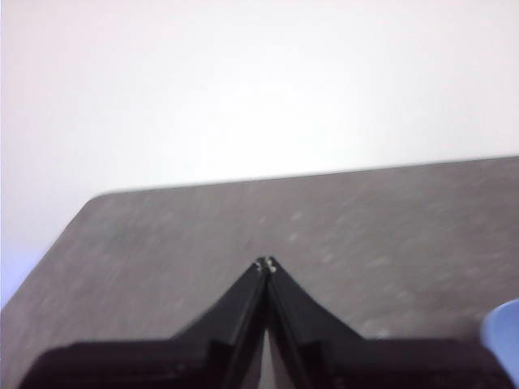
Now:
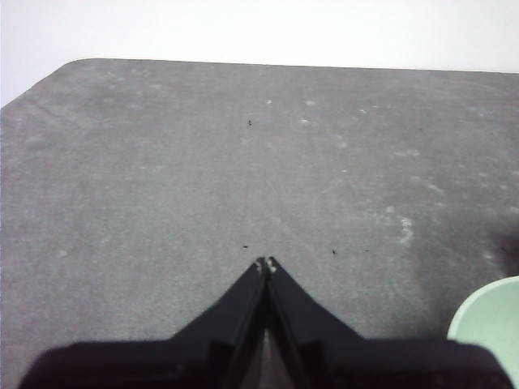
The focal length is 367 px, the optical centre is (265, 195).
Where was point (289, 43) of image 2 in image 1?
[273, 161]
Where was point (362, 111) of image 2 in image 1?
[341, 220]
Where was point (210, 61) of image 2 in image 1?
[209, 183]
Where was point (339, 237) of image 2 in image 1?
hidden
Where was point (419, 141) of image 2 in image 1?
[389, 247]
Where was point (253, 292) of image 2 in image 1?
on the gripper
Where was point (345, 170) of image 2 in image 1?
[330, 285]
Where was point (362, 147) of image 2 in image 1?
[342, 260]
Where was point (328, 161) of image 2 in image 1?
[316, 278]
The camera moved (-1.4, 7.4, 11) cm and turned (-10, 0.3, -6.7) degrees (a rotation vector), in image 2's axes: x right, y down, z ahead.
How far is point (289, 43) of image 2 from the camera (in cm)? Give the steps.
Same point in image 1: (273, 161)
Lens distortion: small
Corrected for the turn = (273, 161) rotated by (10, -0.3, 6.7) degrees = (279, 96)
Shift in y = 96 − 43 = 53 px
Pixels from centre = 96 − 195 = -99 px
Depth = (focal length × move down − pixels from centre × move ahead) ÷ shift = (367 × 7.4 − (-99) × 11) ÷ 53 = (2715.8 − (-1089)) ÷ 53 = 3804.8 ÷ 53 = 71.8 cm
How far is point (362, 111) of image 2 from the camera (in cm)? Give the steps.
Same point in image 1: (341, 220)
Lens distortion: small
Corrected for the turn = (341, 220) rotated by (10, -0.3, 6.7) degrees = (339, 165)
Shift in y = 165 − 111 = 54 px
Pixels from centre = 165 − 195 = -30 px
Depth = (focal length × move down − pixels from centre × move ahead) ÷ shift = (367 × 7.4 − (-30) × 11) ÷ 54 = (2715.8 − (-330)) ÷ 54 = 3045.8 ÷ 54 = 56.4 cm
